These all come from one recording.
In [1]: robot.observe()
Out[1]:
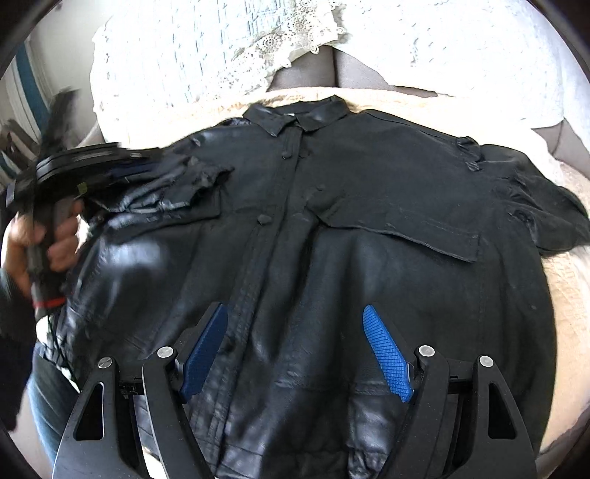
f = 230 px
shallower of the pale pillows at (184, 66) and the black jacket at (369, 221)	The black jacket
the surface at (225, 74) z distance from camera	0.345 m
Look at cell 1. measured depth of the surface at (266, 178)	0.264 m
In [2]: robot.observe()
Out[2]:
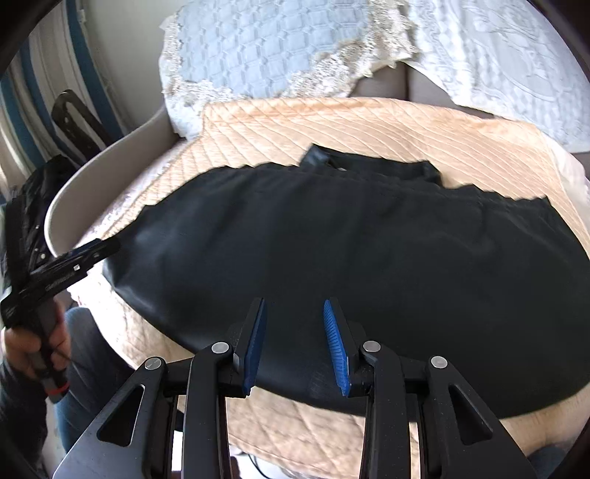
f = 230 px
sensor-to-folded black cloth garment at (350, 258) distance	0.168 m
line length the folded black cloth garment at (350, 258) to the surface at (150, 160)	0.702 m
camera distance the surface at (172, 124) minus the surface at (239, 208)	0.375 m
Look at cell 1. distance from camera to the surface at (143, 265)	0.198 m
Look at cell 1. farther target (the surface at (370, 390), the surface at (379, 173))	The surface at (379, 173)
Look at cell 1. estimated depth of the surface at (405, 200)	0.216 m
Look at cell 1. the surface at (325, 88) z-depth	0.363 m
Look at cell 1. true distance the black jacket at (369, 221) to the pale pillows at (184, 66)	0.498 m
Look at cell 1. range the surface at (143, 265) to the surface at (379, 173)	0.286 m
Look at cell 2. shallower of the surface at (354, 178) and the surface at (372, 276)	The surface at (372, 276)
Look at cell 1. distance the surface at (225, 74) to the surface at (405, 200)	0.415 m
